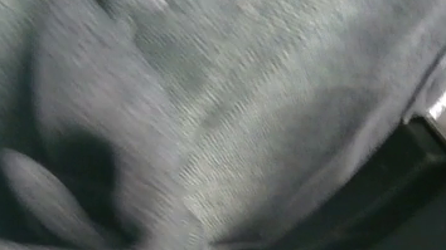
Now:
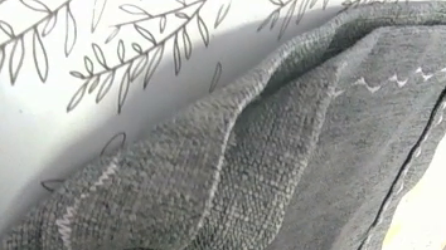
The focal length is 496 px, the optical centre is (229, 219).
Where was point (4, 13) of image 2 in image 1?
out of view
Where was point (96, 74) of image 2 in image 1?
out of view
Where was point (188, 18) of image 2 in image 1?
out of view
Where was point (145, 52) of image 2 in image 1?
out of view
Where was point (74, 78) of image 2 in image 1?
out of view
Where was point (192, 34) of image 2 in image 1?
out of view
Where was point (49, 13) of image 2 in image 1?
out of view
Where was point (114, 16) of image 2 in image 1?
out of view
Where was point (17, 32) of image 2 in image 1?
out of view
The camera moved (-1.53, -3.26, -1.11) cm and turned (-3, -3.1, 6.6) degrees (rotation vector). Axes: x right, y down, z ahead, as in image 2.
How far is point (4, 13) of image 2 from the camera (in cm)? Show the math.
Same point in image 1: out of view, so can't triangulate
Estimated depth ≈ 6.6 cm
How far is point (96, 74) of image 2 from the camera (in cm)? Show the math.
Same point in image 1: out of view, so can't triangulate
Estimated depth ≈ 8.2 cm
